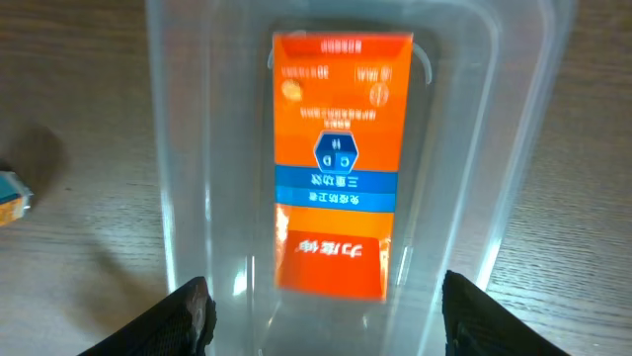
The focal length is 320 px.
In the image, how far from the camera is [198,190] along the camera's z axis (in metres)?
0.243

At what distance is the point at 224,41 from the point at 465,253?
220 mm

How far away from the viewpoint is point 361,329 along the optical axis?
26.2 cm

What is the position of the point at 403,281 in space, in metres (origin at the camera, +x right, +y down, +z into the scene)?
(0.069, 0.079, 0.243)

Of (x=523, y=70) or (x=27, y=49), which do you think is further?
(x=27, y=49)

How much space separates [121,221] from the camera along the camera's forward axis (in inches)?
10.29

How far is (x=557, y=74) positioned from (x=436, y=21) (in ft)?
0.253

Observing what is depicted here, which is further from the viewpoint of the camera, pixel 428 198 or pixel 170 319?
pixel 428 198

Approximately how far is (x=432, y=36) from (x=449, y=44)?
1.2 centimetres

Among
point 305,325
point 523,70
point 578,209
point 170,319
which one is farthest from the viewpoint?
point 305,325

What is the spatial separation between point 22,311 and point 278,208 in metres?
0.316

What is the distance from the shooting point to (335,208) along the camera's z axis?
7.02 inches

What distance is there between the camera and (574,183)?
20.3 cm

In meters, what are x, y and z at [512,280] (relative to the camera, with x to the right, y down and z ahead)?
(0.144, 0.075, 0.230)

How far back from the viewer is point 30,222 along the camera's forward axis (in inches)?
10.85

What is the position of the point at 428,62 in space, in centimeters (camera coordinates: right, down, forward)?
(6.9, -6.9, 19.3)

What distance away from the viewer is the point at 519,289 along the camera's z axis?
231 millimetres

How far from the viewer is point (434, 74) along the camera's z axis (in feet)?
0.638

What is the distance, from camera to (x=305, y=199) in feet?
0.588

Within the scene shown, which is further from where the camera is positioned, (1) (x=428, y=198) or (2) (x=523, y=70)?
(1) (x=428, y=198)

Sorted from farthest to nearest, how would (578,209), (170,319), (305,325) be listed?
(305,325), (578,209), (170,319)

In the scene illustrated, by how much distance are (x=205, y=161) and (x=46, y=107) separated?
12.8cm

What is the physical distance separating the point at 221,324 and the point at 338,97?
22.8cm
